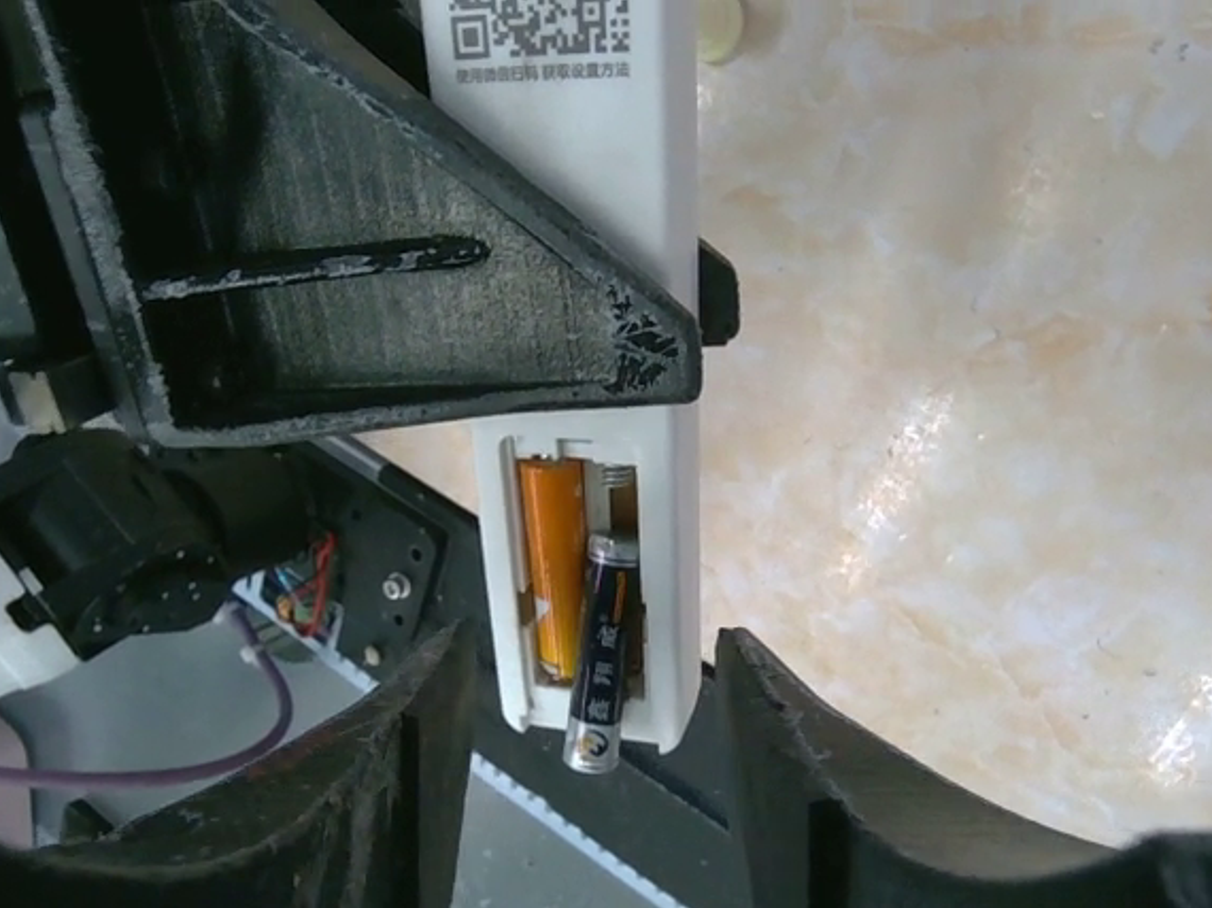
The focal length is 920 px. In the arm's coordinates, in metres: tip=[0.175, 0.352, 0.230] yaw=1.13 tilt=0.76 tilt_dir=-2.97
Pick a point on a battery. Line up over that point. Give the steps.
Battery: pixel (615, 598)
Going straight down, the gripper lands at: (624, 620)
Error right in the image ≈ -0.002 m
Error up in the image ≈ 0.004 m
Image right, in the arm's axes = (cos(yaw), sin(yaw)) = (cos(1.13), sin(1.13)) = (0.427, 0.904)
Image up, in the arm's axes = (-sin(yaw), cos(yaw)) = (-0.904, 0.427)
Move = error right · image right + error up · image up = -0.002 · (0.427, 0.904) + 0.004 · (-0.904, 0.427) = (-0.004, 0.000) m
Target = tip + move = (0.175, 0.352) + (-0.004, 0.000) = (0.171, 0.352) m
Distance to move = √((-0.004)² + 0.000²) = 0.004 m
Lined up already (within 0.02 m)? 0.004 < 0.02, so yes
